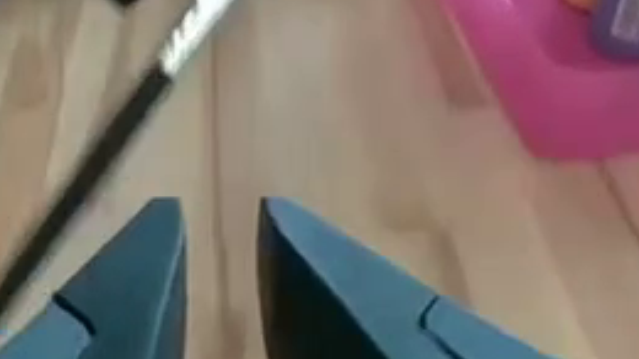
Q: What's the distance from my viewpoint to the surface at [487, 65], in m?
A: Somewhere near 0.526 m.
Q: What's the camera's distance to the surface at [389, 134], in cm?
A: Maybe 49.0 cm.
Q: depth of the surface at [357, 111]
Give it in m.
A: Close to 0.504 m.
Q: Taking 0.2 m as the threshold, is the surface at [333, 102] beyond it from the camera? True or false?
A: true
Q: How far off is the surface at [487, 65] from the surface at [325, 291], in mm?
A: roughly 466 mm
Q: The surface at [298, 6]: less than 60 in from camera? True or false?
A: true
